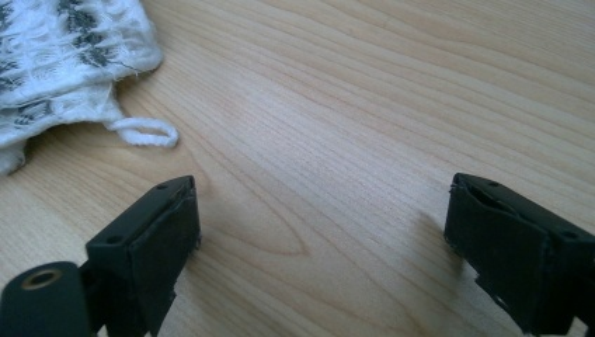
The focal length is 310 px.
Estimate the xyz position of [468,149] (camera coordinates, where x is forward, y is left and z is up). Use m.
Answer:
(0.114, -0.064, 0.007)

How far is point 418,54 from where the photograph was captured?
0.457 feet

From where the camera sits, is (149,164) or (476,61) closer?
(149,164)

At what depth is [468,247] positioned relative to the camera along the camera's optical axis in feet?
0.251

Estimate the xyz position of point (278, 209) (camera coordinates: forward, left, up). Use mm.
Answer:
(104, 6, -14)

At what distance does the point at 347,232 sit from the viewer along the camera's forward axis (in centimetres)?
9.9

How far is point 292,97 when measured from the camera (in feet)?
0.419

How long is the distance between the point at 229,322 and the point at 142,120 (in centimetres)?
8.3

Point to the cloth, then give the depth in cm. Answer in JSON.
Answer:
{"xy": [62, 58], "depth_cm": 11.8}

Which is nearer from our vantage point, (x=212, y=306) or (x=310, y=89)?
(x=212, y=306)

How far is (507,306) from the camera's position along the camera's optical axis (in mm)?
65

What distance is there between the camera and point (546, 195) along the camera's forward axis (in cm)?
10.4

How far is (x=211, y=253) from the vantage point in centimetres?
9.6

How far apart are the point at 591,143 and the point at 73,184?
192 mm

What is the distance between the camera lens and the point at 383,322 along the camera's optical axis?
0.283 feet

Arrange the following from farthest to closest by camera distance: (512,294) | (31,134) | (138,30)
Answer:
(138,30) → (31,134) → (512,294)

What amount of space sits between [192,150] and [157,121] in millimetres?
20

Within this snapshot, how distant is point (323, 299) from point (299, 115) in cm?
6.9
